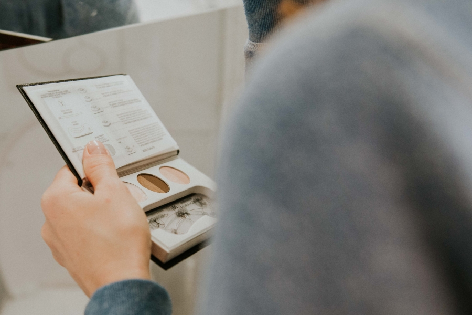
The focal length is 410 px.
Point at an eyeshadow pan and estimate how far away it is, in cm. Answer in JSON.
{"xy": [153, 183], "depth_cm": 29.9}
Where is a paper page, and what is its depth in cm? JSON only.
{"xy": [102, 119], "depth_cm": 29.9}
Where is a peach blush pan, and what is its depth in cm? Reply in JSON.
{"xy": [174, 175], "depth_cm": 31.7}
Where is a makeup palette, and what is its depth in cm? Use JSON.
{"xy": [171, 196], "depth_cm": 28.9}
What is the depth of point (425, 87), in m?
0.110
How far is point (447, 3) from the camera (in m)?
0.115
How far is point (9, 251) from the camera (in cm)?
35.5
